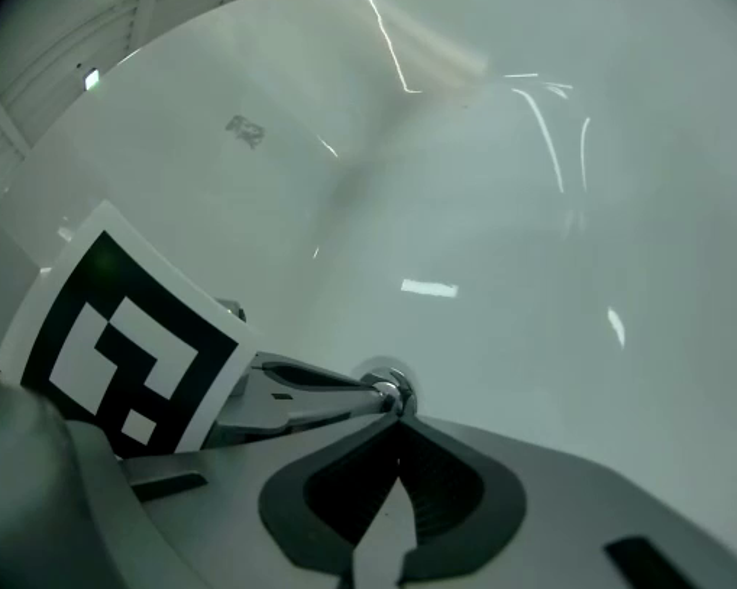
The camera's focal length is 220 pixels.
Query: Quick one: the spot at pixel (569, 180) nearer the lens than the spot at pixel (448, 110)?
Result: Yes.
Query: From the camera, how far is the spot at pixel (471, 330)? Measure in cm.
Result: Somewhere near 16.7 cm.
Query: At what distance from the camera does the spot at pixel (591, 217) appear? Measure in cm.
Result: That's 13.0 cm.
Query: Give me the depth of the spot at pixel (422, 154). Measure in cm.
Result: Maybe 31.7 cm.
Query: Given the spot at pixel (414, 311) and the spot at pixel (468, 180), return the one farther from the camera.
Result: The spot at pixel (468, 180) is the farther one.
